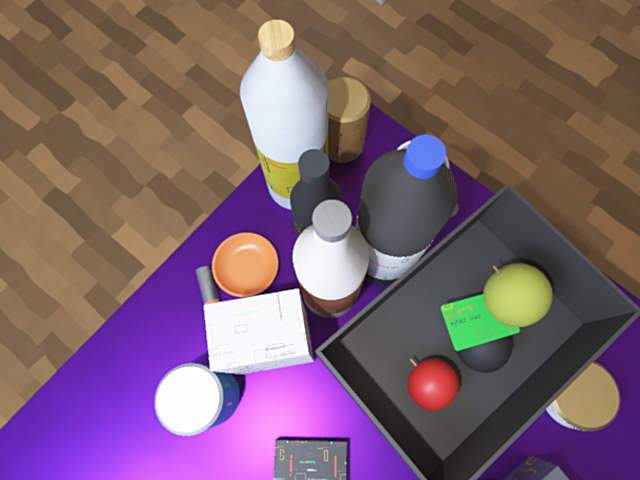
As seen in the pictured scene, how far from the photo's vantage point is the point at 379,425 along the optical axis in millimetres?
496

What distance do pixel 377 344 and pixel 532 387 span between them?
191 millimetres

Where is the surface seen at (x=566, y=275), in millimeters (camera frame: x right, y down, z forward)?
(304, 44, 593)

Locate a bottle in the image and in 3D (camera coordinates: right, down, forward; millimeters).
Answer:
[284,107], at (-33, -125, 454)

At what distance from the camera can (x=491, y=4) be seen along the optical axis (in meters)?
1.566

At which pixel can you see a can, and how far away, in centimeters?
(195, 399), 51.6 centimeters

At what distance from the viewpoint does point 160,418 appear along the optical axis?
0.512 m

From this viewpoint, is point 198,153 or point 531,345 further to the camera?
point 198,153

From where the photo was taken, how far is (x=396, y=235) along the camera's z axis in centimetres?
44.2

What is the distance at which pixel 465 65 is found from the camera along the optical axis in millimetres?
1502

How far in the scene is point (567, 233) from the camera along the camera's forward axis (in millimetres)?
1342

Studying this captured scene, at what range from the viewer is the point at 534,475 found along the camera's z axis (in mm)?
541

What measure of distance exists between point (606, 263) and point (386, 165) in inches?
45.59

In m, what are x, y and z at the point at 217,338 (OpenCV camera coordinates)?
(-0.099, 0.095, 0.466)

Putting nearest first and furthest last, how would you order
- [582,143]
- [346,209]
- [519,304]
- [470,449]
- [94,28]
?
[346,209], [519,304], [470,449], [582,143], [94,28]

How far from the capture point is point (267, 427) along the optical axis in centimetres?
61.0

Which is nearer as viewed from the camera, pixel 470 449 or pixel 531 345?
pixel 470 449

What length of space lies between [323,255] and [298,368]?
0.853ft

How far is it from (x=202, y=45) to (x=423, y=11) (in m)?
0.722
